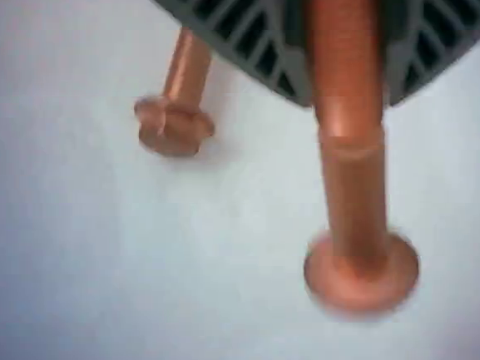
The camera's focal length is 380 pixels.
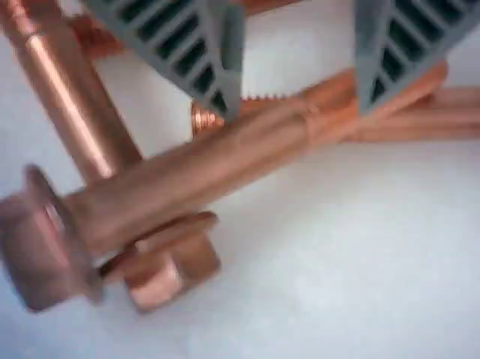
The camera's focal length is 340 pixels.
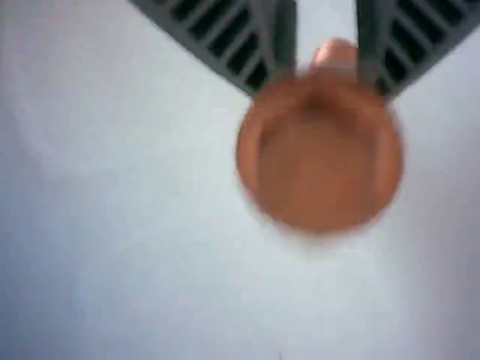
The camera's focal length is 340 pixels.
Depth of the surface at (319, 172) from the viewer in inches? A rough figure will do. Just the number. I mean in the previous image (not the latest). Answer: 5
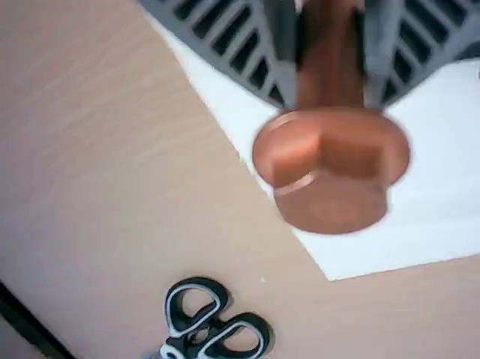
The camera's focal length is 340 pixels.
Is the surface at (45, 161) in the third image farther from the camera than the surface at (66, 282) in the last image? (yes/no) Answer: no
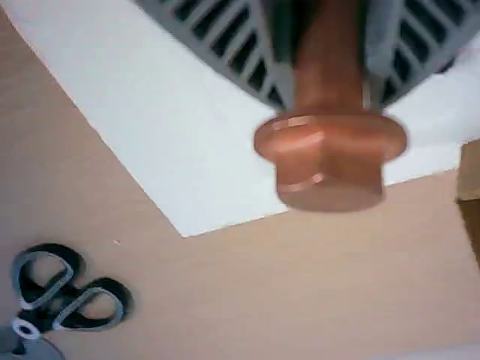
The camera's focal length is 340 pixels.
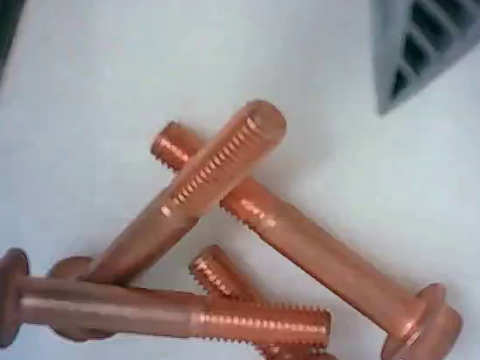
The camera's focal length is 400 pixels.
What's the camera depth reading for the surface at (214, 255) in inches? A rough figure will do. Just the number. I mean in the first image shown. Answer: 9
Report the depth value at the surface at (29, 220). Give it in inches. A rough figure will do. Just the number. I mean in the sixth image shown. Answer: 6
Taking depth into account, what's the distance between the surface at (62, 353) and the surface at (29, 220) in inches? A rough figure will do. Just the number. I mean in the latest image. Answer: 2
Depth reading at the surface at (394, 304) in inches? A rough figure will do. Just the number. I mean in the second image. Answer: 6
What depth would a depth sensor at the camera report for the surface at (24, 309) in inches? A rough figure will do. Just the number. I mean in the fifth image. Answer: 9
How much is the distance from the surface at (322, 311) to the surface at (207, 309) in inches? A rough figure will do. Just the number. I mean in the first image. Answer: 3
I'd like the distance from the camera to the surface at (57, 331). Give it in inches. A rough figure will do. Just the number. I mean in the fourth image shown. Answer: 10
